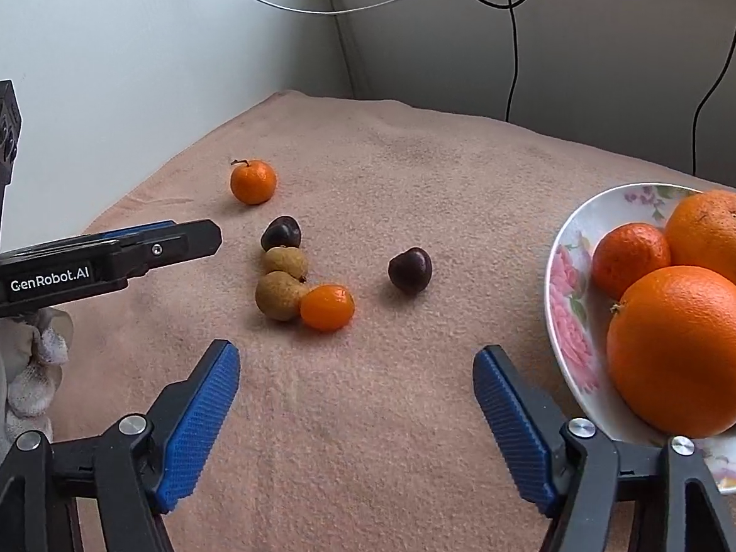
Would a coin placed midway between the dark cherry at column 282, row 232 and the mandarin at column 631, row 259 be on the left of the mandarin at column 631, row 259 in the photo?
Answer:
Yes.
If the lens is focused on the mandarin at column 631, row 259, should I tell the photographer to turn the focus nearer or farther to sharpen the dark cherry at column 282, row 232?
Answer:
Farther.
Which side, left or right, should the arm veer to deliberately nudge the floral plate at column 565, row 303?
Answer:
Right.
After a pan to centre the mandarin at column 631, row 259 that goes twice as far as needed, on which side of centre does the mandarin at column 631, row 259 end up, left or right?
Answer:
Left.
